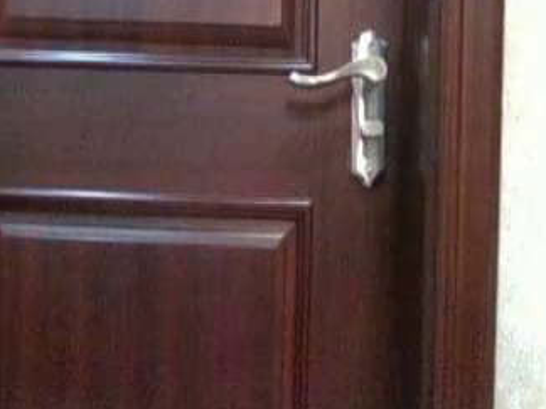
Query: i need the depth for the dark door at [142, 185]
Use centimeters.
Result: 71.1 cm from the camera.
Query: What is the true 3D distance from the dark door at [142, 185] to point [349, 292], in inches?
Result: I'd say 11.3 in.
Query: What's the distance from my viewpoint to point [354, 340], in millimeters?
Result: I'd say 707 mm.
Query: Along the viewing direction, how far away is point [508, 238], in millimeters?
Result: Somewhere near 619 mm.
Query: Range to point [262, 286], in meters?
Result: Maybe 0.709 m.
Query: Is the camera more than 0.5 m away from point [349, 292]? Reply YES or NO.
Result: YES
